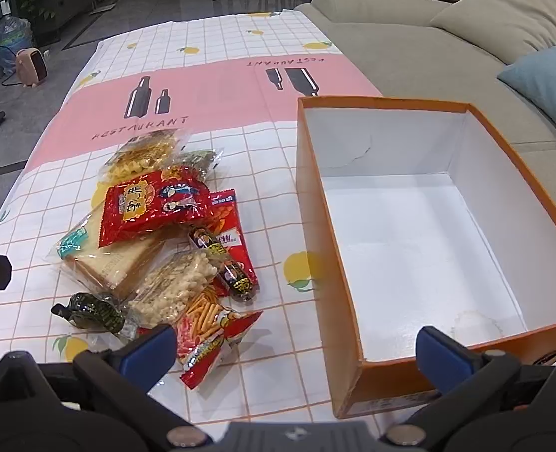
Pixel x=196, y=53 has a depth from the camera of 80.8 cm.
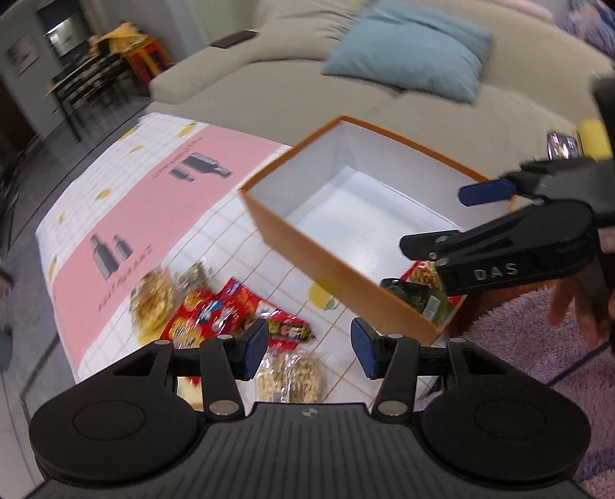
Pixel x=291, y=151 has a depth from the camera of 39.2 cm.
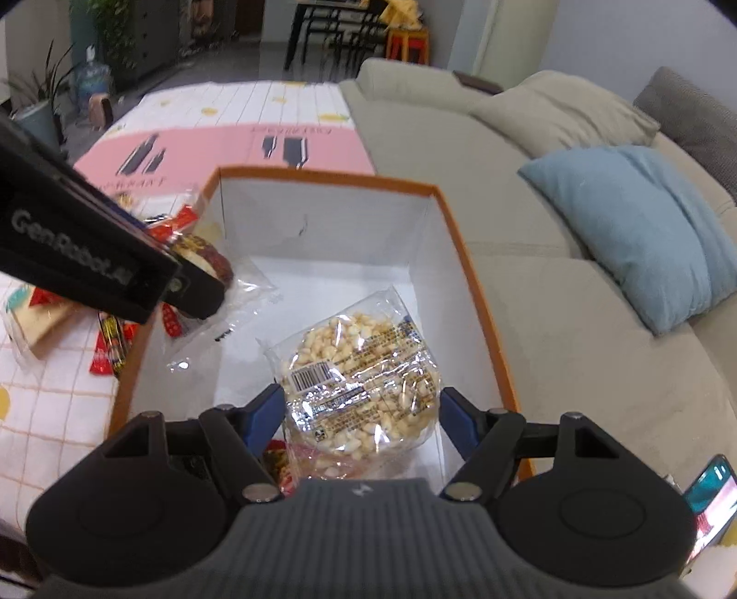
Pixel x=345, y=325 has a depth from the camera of 16.4 cm.
